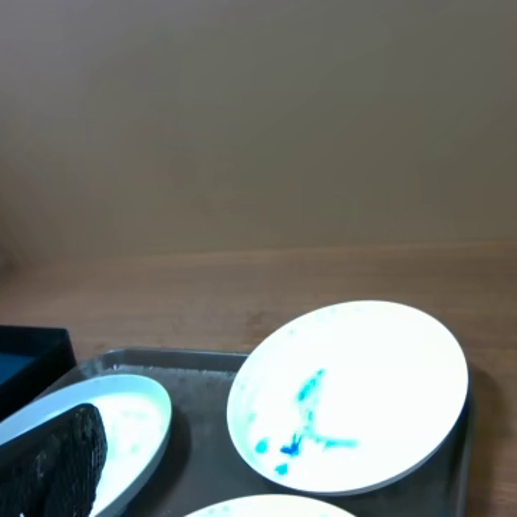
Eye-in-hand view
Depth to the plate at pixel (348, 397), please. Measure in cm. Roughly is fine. Around 37 centimetres.
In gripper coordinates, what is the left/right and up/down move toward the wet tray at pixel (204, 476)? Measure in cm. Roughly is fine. Left 9 centimetres and down 21 centimetres.
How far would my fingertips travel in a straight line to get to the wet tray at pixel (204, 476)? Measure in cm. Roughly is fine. Around 29 centimetres.
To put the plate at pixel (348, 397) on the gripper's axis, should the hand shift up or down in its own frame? Down.
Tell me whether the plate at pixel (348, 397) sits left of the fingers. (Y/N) N.
